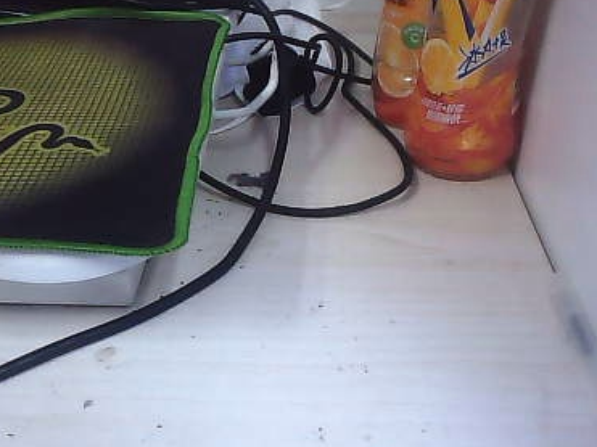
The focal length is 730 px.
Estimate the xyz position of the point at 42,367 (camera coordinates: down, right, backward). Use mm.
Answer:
(62, -111, -310)

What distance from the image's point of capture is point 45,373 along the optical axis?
1.006ft

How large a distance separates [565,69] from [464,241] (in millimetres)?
98

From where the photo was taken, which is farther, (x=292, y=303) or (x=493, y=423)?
(x=292, y=303)

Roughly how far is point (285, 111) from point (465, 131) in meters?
0.107

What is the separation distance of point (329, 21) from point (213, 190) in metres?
0.283

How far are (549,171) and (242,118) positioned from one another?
21.0 centimetres

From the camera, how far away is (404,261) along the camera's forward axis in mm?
379

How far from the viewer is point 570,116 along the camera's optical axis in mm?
367

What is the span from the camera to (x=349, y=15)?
673 millimetres

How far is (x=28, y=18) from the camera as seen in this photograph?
471 mm

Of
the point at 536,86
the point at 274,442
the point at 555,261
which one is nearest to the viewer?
the point at 274,442

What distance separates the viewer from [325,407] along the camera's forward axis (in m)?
0.293

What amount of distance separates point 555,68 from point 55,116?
255 mm

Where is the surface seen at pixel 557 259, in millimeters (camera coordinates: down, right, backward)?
(19, 130, -373)

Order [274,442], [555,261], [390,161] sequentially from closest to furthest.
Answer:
[274,442] < [555,261] < [390,161]

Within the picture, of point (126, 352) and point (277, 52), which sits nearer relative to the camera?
point (126, 352)

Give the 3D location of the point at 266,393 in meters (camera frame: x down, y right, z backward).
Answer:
(0.071, -0.013, -0.300)

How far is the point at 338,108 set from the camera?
53.3 centimetres

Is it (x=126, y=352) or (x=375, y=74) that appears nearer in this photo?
(x=126, y=352)

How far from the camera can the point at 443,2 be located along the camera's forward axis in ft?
1.313

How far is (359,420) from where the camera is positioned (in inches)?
11.34

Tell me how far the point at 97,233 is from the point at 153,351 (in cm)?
6.7
